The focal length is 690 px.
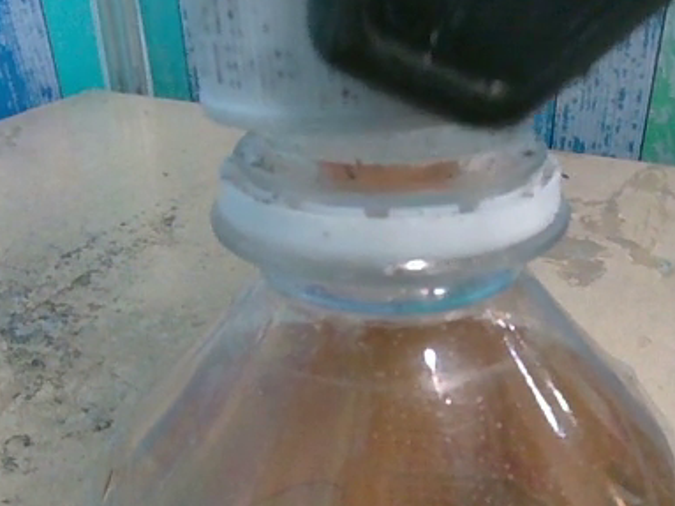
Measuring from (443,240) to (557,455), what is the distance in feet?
0.087

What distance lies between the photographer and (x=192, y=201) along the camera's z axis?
486 millimetres

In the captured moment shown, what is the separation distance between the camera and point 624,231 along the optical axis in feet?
1.419

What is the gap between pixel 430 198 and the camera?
0.231ft

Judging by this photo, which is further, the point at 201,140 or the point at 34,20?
the point at 34,20

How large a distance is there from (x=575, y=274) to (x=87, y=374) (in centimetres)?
26.0

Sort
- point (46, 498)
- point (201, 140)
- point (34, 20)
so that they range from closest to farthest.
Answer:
point (46, 498) < point (201, 140) < point (34, 20)

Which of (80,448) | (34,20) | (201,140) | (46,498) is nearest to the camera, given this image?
(46,498)

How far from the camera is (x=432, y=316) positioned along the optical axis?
75 millimetres

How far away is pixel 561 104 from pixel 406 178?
59.1cm

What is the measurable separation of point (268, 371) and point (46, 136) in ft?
1.969

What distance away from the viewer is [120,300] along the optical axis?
0.372 m

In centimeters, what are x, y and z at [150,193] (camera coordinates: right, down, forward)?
(-13.2, -4.3, 50.3)

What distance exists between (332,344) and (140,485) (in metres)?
0.027

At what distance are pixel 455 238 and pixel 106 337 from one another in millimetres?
301

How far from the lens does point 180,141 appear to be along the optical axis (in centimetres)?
60.3

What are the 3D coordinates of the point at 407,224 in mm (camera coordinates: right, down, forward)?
(7, -3, 70)

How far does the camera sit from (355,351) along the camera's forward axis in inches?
2.95

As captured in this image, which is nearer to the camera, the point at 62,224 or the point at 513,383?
the point at 513,383

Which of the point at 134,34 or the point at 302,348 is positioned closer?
the point at 302,348

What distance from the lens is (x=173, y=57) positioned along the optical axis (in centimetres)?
78.1

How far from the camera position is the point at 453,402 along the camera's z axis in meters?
0.072

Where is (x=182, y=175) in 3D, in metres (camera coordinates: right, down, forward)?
(-0.116, -0.058, 0.531)
